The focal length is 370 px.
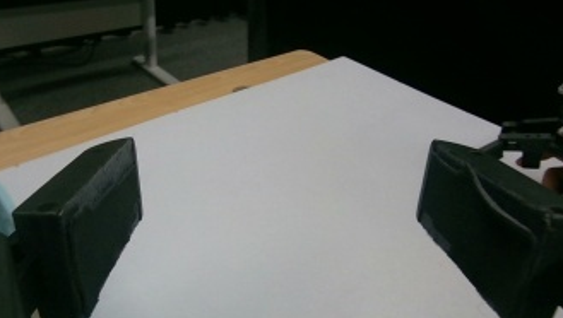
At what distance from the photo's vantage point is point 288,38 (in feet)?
5.012

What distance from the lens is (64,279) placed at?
0.065 meters

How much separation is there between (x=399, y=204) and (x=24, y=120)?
5.360 ft

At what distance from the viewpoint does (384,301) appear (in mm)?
321

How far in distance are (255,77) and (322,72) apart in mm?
121

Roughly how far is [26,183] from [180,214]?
6.29 inches

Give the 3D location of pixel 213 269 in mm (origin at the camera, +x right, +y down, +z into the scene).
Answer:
(-59, 95, 314)

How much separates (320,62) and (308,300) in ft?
1.840

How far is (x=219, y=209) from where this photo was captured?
1.218 ft

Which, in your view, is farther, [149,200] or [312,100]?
[312,100]

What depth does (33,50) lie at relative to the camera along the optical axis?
1901 millimetres

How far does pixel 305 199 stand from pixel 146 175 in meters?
0.174

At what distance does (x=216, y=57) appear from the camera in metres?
2.267

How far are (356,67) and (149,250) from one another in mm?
545

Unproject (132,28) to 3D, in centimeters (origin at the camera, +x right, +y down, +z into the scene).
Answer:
(-93.5, -82.1, 229.3)

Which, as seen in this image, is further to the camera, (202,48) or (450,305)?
(202,48)

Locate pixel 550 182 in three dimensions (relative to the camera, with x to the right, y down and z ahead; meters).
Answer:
(0.314, 0.028, 0.457)

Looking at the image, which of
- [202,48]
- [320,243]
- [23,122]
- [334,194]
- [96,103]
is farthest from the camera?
[202,48]

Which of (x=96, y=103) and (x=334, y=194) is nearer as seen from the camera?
(x=334, y=194)

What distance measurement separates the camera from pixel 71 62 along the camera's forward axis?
195.7 cm

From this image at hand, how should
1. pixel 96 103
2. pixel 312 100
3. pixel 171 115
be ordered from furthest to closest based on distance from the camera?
pixel 96 103
pixel 312 100
pixel 171 115

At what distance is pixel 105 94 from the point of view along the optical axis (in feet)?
5.741

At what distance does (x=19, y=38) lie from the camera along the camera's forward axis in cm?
148.5
